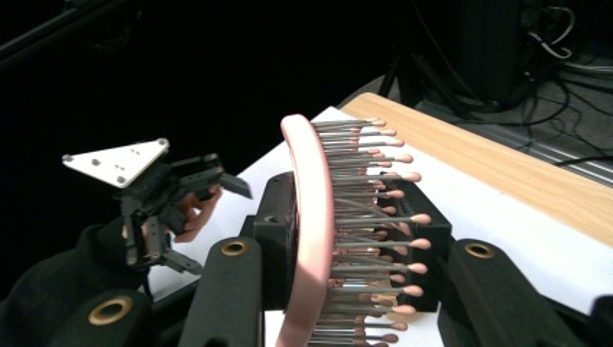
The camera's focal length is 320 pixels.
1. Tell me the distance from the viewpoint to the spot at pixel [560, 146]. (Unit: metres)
1.25 meters
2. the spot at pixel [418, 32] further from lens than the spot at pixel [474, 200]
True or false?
true
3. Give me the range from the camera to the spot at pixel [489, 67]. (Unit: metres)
1.32 meters
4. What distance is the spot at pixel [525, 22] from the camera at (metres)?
1.26 meters
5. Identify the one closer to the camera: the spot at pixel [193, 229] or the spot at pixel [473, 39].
the spot at pixel [193, 229]
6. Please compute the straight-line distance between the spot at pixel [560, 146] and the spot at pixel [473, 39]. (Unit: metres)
0.55 meters
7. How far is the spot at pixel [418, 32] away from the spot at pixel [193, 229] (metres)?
1.37 meters
